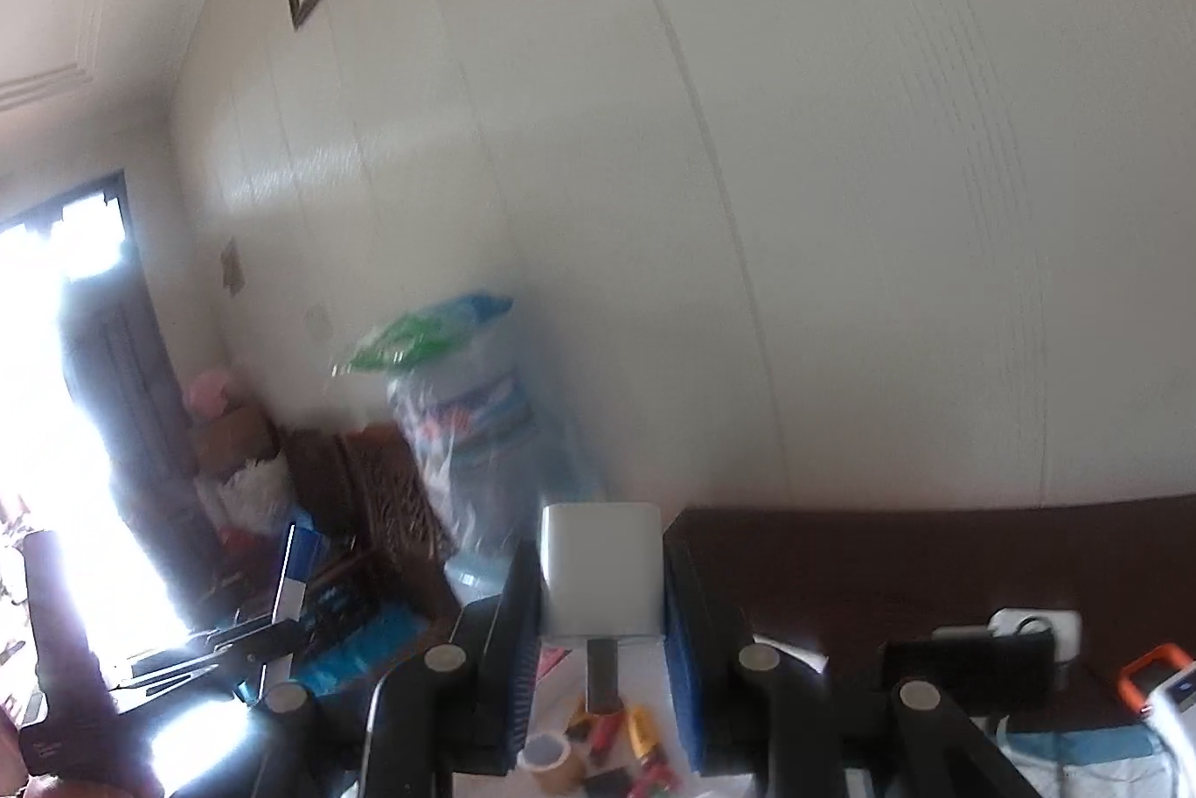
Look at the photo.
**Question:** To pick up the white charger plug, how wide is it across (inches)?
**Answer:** 1.0

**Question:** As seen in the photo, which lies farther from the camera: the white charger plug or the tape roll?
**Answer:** tape roll

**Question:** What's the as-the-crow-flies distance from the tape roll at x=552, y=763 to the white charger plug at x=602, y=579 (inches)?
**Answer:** 15.8

